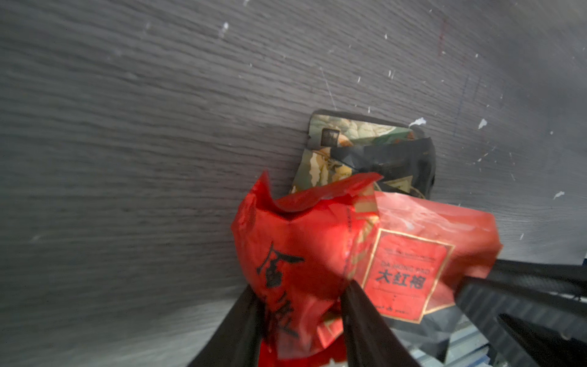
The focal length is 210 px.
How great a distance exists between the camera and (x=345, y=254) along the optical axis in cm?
6.6

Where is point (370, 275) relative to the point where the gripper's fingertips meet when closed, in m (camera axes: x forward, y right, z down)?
(0.004, 0.035, -0.007)

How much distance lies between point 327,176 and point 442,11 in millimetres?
115

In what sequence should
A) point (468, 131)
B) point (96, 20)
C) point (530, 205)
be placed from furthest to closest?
point (530, 205)
point (468, 131)
point (96, 20)

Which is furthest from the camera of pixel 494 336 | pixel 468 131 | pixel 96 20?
pixel 468 131

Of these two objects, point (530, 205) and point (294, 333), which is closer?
point (294, 333)

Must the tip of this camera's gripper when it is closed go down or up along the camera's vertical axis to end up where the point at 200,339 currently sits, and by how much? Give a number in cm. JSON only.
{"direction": "down", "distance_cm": 2.3}

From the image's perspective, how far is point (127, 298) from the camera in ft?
0.273

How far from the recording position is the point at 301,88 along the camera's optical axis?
0.306 ft

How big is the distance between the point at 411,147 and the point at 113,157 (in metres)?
0.137

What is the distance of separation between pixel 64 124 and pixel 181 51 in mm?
42

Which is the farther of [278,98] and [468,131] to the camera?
[468,131]

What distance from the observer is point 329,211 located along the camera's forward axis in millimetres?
64

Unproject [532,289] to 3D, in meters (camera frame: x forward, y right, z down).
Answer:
(0.082, 0.094, 0.042)

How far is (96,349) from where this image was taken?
8.3 cm

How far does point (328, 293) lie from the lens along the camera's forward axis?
0.223ft

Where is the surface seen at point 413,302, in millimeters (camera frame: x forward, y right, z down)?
(103, 58, 58)

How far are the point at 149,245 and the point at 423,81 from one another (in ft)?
0.531

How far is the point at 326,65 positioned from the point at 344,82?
0.47 inches

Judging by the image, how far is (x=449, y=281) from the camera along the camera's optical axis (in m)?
0.100

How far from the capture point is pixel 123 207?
0.249ft

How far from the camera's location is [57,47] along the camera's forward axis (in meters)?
0.060

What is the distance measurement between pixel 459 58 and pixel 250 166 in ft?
0.484

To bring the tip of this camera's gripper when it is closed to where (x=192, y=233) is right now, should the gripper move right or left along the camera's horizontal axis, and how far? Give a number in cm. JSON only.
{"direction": "left", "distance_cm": 4.5}

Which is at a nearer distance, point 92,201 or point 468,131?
point 92,201

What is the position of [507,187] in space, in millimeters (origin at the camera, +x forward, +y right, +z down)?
(200, 206, 9)

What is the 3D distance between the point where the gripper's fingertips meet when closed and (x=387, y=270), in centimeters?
4.4
